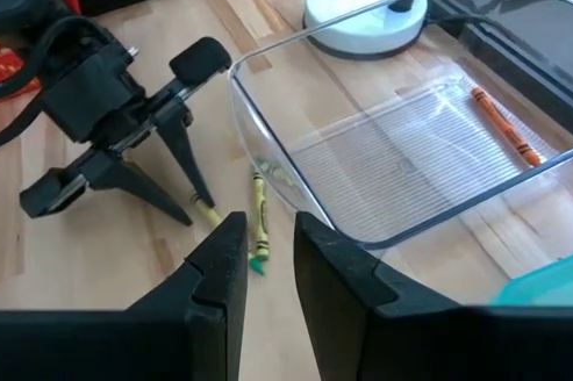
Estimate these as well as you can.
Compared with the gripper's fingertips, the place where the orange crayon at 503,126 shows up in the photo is higher.
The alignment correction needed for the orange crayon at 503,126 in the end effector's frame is 21 cm to the right and 2 cm down.
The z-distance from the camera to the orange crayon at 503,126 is 31 cm.
